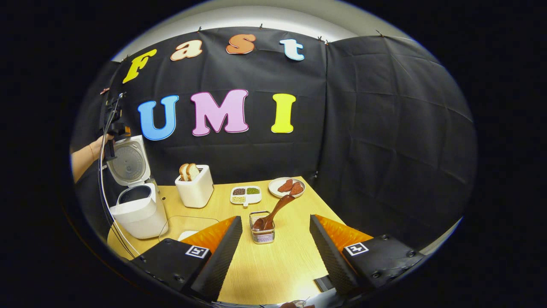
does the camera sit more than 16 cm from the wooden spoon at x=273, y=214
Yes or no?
Yes
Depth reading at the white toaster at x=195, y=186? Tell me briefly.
51.3 cm from the camera.
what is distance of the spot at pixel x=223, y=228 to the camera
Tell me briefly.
Somewhere near 10.9 cm.
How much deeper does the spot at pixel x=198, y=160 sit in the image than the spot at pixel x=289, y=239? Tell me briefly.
40.3 cm more distance.
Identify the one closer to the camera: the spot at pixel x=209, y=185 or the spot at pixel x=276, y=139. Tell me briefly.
It looks like the spot at pixel x=209, y=185 is nearer.
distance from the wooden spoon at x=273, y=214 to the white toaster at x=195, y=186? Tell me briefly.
~36.4 cm
